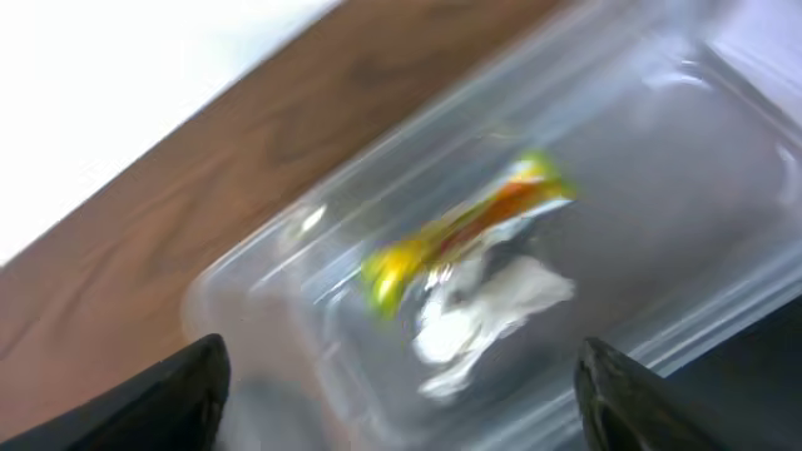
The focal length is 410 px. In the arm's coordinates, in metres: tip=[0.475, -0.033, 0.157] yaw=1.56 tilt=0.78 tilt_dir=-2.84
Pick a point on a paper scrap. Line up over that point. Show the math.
Paper scrap: at (489, 315)
Going straight down, the gripper lands at: (471, 361)
Gap right in the picture ~ 0.012 m
Gap up in the picture ~ 0.024 m
Picture right, in the arm's axes = (cos(yaw), sin(yaw)) = (cos(1.56), sin(1.56)) = (0.011, 1.000)
Picture up, in the arm's axes = (-sin(yaw), cos(yaw)) = (-1.000, 0.011)
Move = gap right * picture right + gap up * picture up = 0.012 * (0.011, 1.000) + 0.024 * (-1.000, 0.011) = (-0.024, 0.012) m
Goal = tip + move = (0.475, -0.033) + (-0.024, 0.012) = (0.451, -0.021) m
Distance to move = sqrt((-0.024)**2 + 0.012**2) = 0.027 m
Lined up already (within 0.02 m)? 0.027 >= 0.02, so no
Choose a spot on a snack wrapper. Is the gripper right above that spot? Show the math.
Snack wrapper: at (464, 238)
Going straight down, the gripper lands at: (471, 361)
Gap right in the picture ~ -0.001 m
Gap up in the picture ~ 0.068 m
Picture right, in the arm's axes = (cos(yaw), sin(yaw)) = (cos(1.56), sin(1.56)) = (0.011, 1.000)
Picture up, in the arm's axes = (-sin(yaw), cos(yaw)) = (-1.000, 0.011)
Move = gap right * picture right + gap up * picture up = -0.001 * (0.011, 1.000) + 0.068 * (-1.000, 0.011) = (-0.068, 0.000) m
Goal = tip + move = (0.475, -0.033) + (-0.068, 0.000) = (0.407, -0.033) m
Distance to move = sqrt((-0.068)**2 + 0.000**2) = 0.068 m
Lined up (within 0.02 m)? 0.068 >= 0.02, so no
